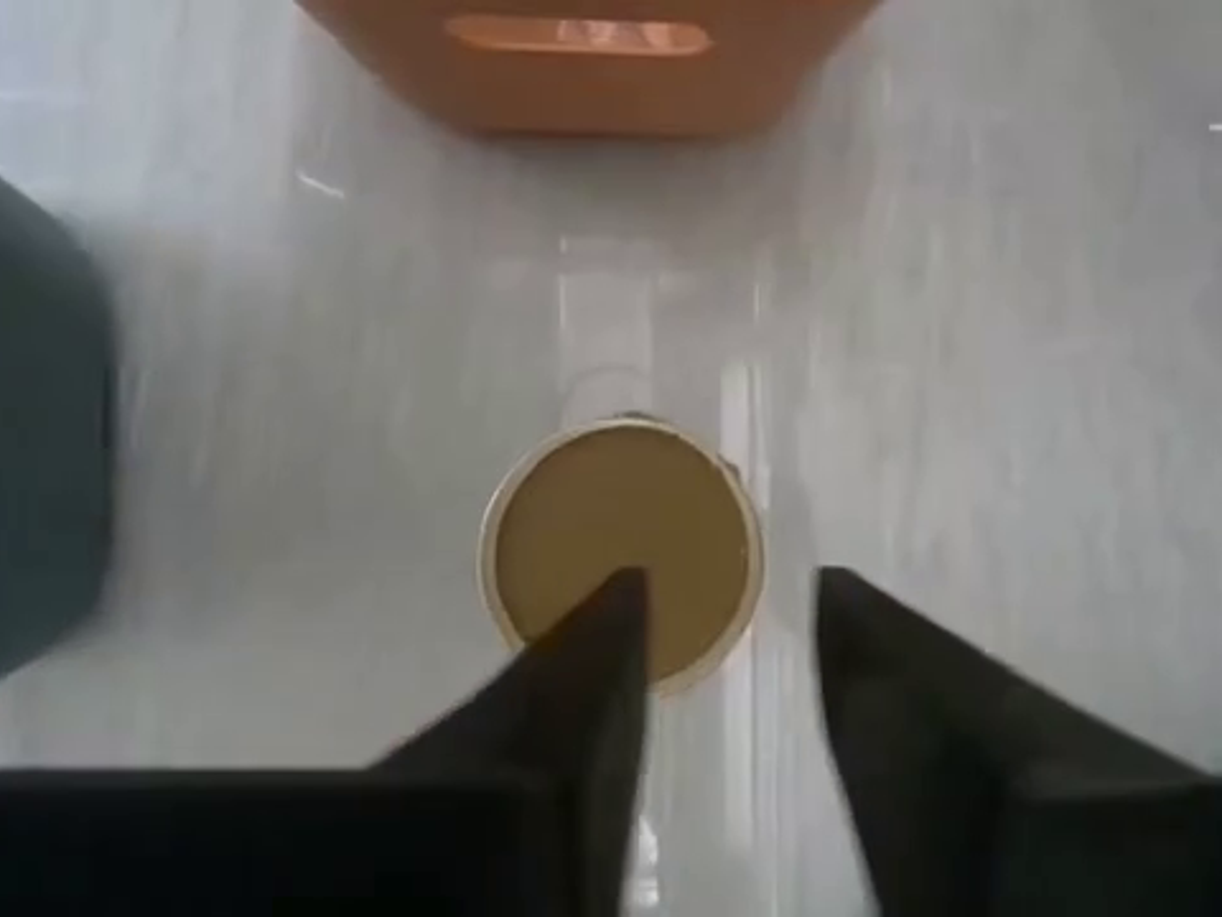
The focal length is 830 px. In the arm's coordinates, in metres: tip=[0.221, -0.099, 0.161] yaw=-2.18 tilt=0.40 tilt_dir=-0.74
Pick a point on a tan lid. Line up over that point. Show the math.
Tan lid: at (622, 497)
Spot straight below the gripper: (702, 575)
Offset right in the image ≈ -0.015 m
Offset up in the image ≈ 0.015 m
Image right, in the arm's axes = (cos(yaw), sin(yaw)) = (cos(-2.18), sin(-2.18)) = (-0.572, -0.820)
Image up, in the arm's axes = (-sin(yaw), cos(yaw)) = (0.820, -0.572)
Move = offset right · image right + offset up · image up = -0.015 · (-0.572, -0.820) + 0.015 · (0.820, -0.572) = (0.021, 0.004) m
Target = tip + move = (0.221, -0.099) + (0.021, 0.004) = (0.242, -0.095) m
Length of the move = √(0.021² + 0.004²) = 0.021 m
Lined up to begin with (within 0.02 m)? 0.021 ≥ 0.02, so no
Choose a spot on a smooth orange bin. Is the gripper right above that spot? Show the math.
Smooth orange bin: at (640, 67)
Spot straight below the gripper: (702, 575)
Offset right in the image ≈ -0.011 m
Offset up in the image ≈ 0.125 m
Image right, in the arm's axes = (cos(yaw), sin(yaw)) = (cos(-2.18), sin(-2.18)) = (-0.572, -0.820)
Image up, in the arm's axes = (-sin(yaw), cos(yaw)) = (0.820, -0.572)
Move = offset right · image right + offset up · image up = -0.011 · (-0.572, -0.820) + 0.125 · (0.820, -0.572) = (0.109, -0.062) m
Target = tip + move = (0.221, -0.099) + (0.109, -0.062) = (0.330, -0.161) m
Length of the move = √(0.109² + (-0.062)²) = 0.125 m
Lined up (within 0.02 m)? 0.125 ≥ 0.02, so no
